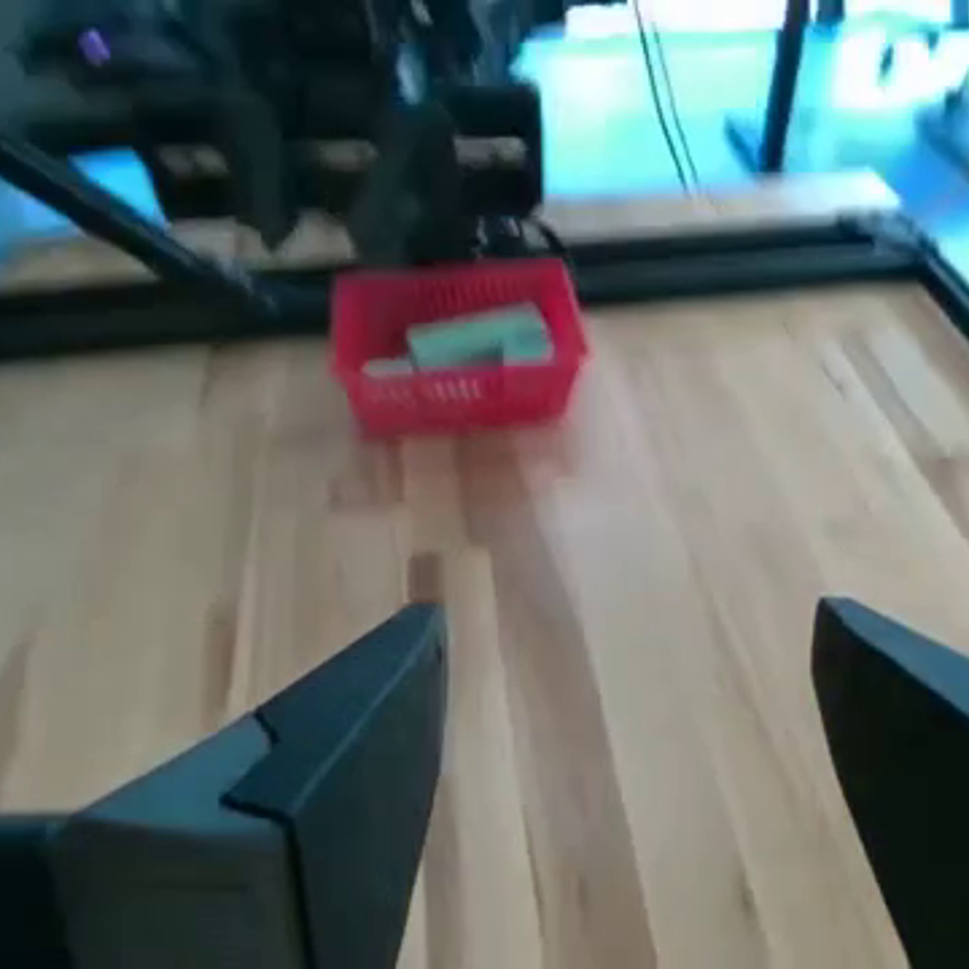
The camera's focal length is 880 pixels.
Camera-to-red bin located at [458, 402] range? Roughly 53.7 centimetres.
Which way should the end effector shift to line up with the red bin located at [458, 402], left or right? Left.
